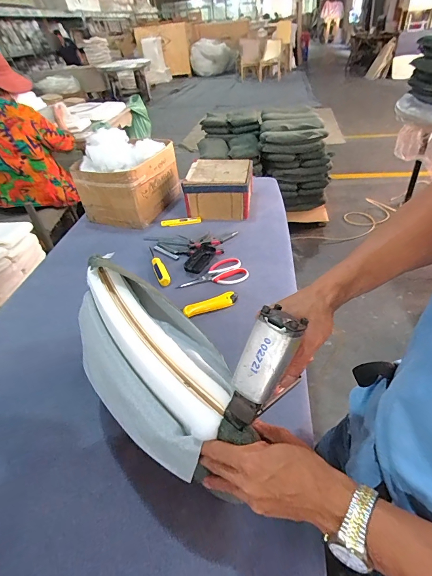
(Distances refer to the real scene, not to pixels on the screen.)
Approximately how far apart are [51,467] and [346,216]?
251.5 cm

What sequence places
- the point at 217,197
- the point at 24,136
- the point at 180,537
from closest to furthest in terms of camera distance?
1. the point at 180,537
2. the point at 217,197
3. the point at 24,136

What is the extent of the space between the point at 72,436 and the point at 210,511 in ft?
0.884

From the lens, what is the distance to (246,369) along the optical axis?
313 millimetres

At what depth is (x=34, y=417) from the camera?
58.6cm

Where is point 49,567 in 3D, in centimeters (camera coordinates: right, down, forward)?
(-21.9, 36.8, 41.6)

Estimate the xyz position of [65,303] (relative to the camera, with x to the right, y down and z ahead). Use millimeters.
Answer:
(-375, 38, 787)

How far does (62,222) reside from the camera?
2180 mm

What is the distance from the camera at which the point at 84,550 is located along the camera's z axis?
427 millimetres

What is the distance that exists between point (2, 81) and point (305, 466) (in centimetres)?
251.1

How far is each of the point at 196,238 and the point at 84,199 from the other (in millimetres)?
447

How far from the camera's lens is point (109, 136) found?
1.090 m

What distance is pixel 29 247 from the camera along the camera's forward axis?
155.1 centimetres

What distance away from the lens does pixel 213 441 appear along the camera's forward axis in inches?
13.49

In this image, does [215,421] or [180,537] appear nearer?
[215,421]

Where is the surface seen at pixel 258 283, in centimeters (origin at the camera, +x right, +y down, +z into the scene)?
(11.2, -1.2, 82.2)

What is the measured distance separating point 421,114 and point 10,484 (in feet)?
7.786

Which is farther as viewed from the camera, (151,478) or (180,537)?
(151,478)

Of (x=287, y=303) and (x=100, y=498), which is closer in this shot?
(x=287, y=303)

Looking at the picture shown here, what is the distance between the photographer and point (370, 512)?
26.7 centimetres

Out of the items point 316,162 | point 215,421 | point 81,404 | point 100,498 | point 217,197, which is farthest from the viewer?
point 316,162

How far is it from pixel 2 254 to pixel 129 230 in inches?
28.76

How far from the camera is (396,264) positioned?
367 mm
